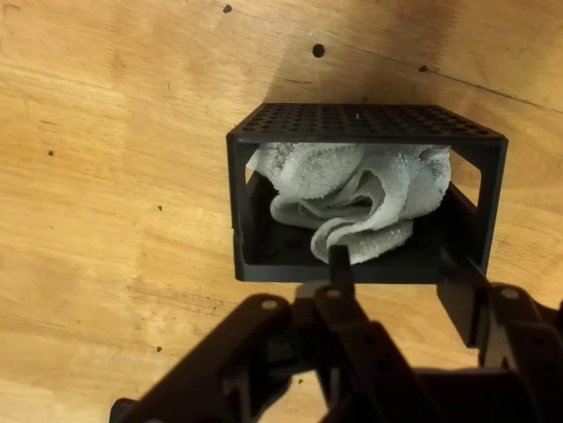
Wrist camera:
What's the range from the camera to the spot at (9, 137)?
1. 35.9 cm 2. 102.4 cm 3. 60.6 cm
1
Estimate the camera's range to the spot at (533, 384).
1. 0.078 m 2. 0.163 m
1
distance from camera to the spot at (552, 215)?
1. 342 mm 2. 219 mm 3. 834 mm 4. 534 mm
1
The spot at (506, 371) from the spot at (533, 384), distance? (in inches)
0.6 in.
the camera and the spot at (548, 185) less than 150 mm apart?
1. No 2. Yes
1
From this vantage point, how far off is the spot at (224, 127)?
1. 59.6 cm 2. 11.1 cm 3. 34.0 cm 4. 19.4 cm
3
